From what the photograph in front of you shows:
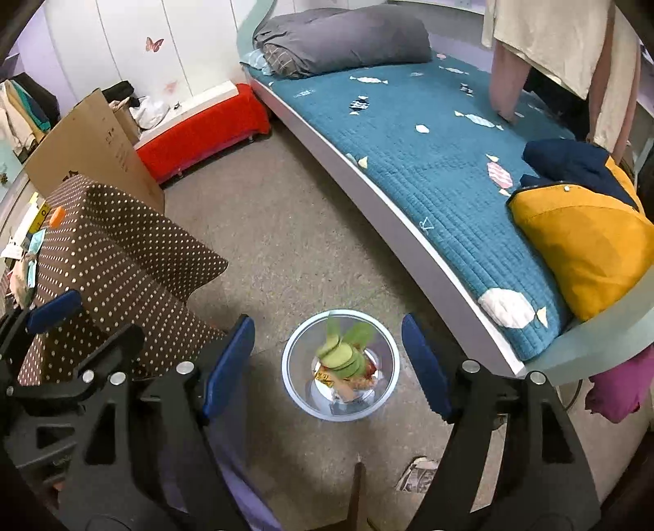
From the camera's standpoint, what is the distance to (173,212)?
1181mm

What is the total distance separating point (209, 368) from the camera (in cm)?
7.5

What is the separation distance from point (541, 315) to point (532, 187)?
22.9cm

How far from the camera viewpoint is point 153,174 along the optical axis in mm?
1179

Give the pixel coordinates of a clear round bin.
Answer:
(292, 379)

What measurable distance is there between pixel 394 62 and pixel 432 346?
1379 mm

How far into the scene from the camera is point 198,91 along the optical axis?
1.236 meters

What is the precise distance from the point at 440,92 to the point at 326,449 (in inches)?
51.40

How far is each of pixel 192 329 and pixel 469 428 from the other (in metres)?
0.360

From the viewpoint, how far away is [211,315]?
0.841 meters

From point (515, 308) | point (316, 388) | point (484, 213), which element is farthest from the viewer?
point (316, 388)

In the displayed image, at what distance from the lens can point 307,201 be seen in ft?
3.566

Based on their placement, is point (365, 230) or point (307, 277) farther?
point (365, 230)

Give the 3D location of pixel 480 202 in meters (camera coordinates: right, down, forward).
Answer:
(0.311, -0.101, 0.446)

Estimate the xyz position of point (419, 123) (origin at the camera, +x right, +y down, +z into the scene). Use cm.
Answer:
(26.6, -37.6, 64.0)

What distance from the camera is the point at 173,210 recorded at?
1189 millimetres

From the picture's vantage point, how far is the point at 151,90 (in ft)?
3.398
